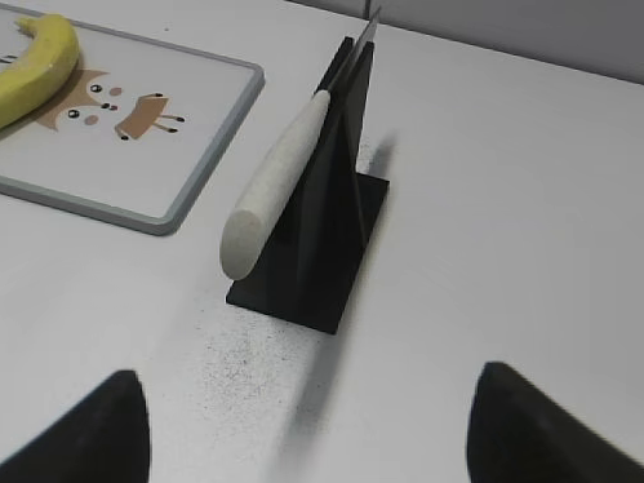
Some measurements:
Depth estimate for the handle, please.
Answer:
~0.294 m.
How wide does the handle measure?
Answer:
~0.020 m.
